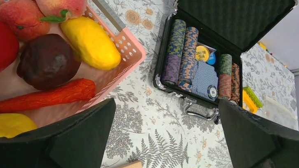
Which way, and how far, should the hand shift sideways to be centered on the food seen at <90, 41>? 13.2 centimetres to the left
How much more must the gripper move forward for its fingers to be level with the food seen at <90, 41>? 16.4 centimetres
